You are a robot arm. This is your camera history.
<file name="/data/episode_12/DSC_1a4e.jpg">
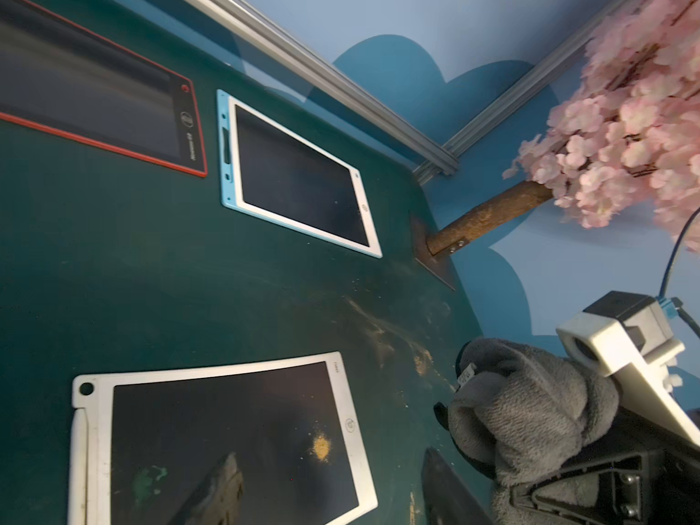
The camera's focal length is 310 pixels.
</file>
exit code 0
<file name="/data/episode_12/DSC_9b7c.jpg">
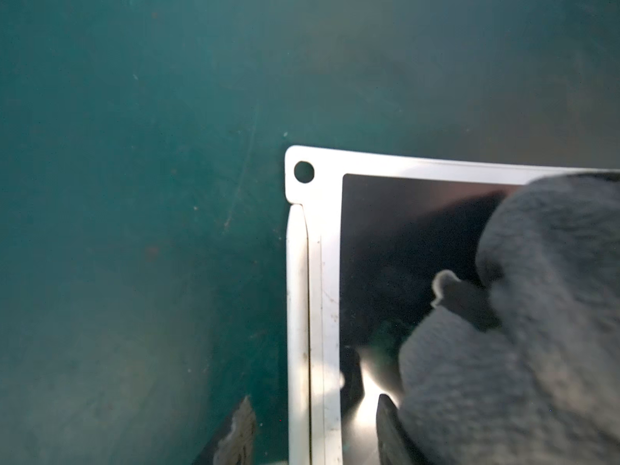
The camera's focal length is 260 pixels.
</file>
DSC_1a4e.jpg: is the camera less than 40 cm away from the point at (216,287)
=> Yes
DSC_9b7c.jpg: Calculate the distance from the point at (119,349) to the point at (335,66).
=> About 12.9 cm
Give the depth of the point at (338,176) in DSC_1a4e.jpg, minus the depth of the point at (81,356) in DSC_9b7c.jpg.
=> 44.1 cm
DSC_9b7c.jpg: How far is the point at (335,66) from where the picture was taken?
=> About 10.8 cm
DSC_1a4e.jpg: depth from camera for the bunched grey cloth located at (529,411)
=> About 18.8 cm
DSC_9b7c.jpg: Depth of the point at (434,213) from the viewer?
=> About 11.0 cm
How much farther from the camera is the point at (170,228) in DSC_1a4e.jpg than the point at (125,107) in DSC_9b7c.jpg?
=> 18.5 cm
